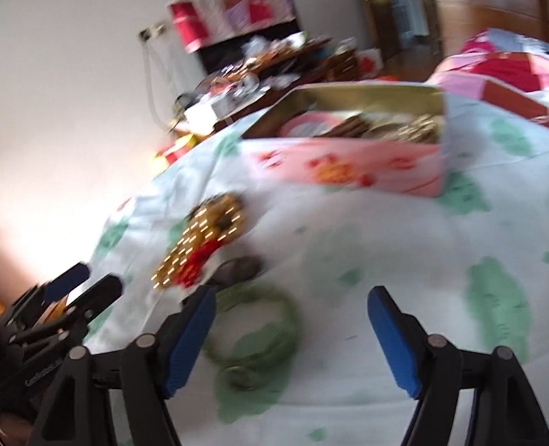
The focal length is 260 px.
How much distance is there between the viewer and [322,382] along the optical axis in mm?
116

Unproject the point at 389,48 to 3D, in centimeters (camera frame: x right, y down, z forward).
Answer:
(145.9, -227.1, 250.9)

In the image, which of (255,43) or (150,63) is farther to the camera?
(255,43)

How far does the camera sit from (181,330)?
80 mm

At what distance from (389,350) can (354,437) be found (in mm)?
60

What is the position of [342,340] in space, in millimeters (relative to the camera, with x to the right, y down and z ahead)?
(37, 66, 130)

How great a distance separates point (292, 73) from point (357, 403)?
1707 millimetres

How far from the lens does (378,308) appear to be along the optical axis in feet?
0.306

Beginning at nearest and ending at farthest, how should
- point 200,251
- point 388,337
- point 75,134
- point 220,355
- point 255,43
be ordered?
1. point 388,337
2. point 220,355
3. point 200,251
4. point 75,134
5. point 255,43

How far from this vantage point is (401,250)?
156 mm

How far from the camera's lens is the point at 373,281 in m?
0.149

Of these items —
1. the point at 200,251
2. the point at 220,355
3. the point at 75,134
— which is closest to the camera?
the point at 220,355

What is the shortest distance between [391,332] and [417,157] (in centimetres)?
13.5

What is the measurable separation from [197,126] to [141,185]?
21.17 inches

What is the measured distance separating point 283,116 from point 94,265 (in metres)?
0.298

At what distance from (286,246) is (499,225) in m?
0.165

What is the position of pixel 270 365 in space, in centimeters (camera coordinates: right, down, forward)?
(-0.3, 8.2, 13.2)

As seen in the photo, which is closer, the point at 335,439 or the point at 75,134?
the point at 335,439

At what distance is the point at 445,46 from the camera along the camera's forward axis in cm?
187.9

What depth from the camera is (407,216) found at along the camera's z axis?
0.173 m

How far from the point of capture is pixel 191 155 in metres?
0.365

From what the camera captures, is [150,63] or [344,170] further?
[150,63]

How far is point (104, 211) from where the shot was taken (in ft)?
4.270
